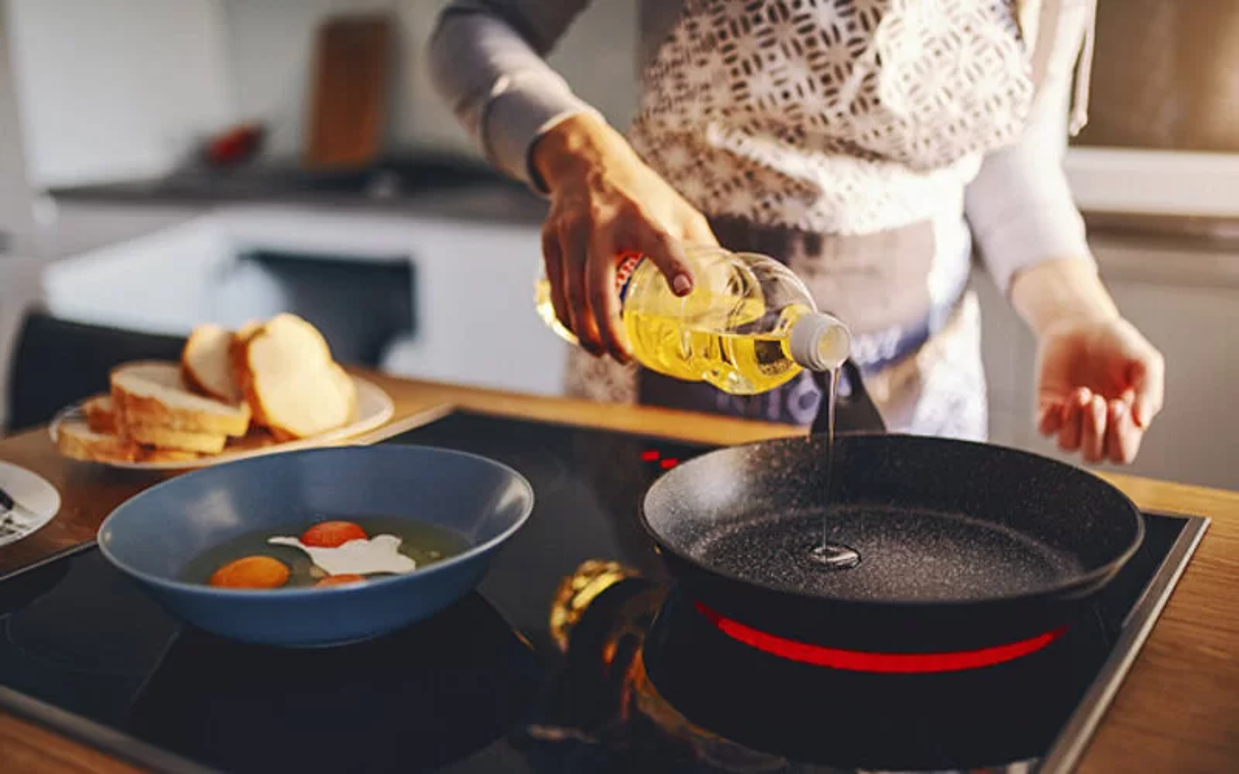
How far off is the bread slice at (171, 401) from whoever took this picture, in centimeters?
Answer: Around 127.8 centimeters
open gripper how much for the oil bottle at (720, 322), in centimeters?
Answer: Around 8.6 centimeters
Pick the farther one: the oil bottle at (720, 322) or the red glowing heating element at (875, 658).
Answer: The oil bottle
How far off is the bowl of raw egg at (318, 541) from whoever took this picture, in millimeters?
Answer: Around 1053 millimeters
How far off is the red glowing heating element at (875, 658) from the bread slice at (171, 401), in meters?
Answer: Around 0.579 meters
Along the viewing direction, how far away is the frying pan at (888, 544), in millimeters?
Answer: Around 1070 millimeters
